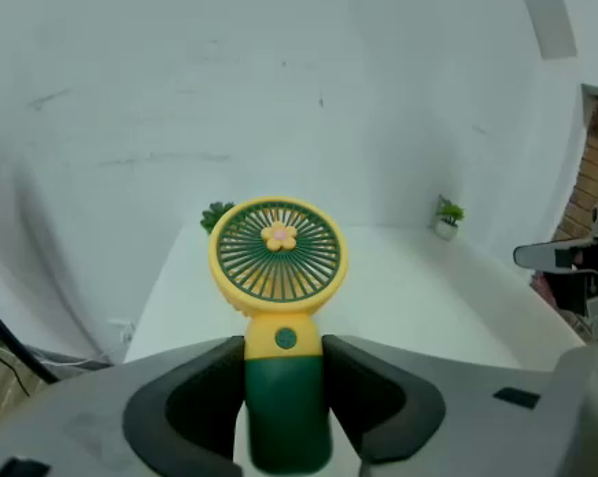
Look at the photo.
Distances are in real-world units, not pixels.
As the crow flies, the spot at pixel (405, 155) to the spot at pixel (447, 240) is 0.26 meters.
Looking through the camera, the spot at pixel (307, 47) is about 0.29 meters away.
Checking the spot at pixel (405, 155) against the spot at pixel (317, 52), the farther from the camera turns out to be the spot at pixel (405, 155).
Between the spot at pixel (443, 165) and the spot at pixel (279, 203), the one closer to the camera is the spot at pixel (279, 203).
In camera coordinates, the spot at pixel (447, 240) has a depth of 0.51 meters.
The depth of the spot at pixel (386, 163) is 0.44 meters.
